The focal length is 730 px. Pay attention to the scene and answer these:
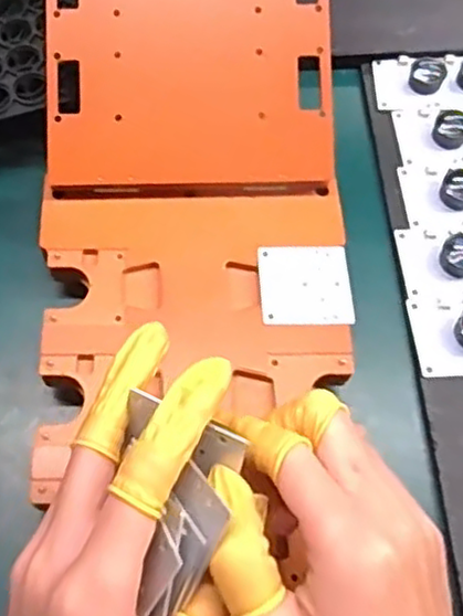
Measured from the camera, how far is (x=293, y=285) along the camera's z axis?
0.400m

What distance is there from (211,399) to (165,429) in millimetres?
20

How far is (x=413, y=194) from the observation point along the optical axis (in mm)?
460

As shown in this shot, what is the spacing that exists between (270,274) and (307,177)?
0.196ft

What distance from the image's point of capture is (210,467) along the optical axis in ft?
0.916

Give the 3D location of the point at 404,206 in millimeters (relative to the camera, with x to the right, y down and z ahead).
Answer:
(105, -64, 457)

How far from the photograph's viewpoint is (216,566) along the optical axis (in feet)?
0.850

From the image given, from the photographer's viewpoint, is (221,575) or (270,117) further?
(270,117)

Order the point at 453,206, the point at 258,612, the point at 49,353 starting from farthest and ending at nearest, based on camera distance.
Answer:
the point at 453,206 → the point at 49,353 → the point at 258,612

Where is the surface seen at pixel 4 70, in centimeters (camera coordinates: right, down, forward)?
(-14.0, -14.7, 42.3)

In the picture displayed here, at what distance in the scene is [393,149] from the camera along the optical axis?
0.471 meters

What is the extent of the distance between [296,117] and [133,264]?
0.403ft

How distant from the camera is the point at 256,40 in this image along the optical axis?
39.6 centimetres

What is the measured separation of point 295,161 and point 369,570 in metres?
0.227

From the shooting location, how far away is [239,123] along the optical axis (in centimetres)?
40.1

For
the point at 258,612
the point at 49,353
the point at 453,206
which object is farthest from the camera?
the point at 453,206

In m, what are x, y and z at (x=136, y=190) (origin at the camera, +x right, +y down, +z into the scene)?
(-0.054, -0.067, 0.408)

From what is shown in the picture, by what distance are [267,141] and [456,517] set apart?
0.691 feet

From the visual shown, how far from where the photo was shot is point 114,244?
40.2cm

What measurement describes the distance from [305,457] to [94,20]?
0.260m

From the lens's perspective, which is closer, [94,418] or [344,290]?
[94,418]

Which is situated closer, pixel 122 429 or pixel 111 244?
pixel 122 429

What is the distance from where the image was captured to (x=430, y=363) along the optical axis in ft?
1.380
